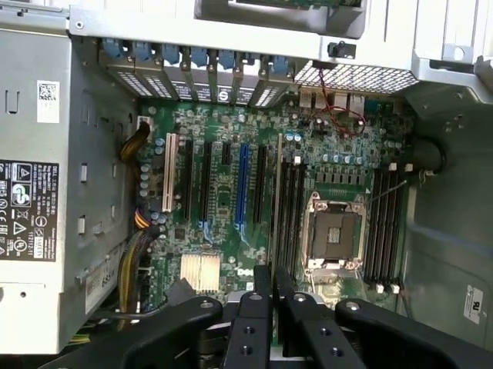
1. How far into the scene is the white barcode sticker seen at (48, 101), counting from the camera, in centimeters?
18.9
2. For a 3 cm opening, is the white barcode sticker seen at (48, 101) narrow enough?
yep
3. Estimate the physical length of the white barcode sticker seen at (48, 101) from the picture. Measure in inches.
1.0
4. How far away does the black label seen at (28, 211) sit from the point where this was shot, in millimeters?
193
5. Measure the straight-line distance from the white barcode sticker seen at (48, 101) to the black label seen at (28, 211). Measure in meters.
0.071
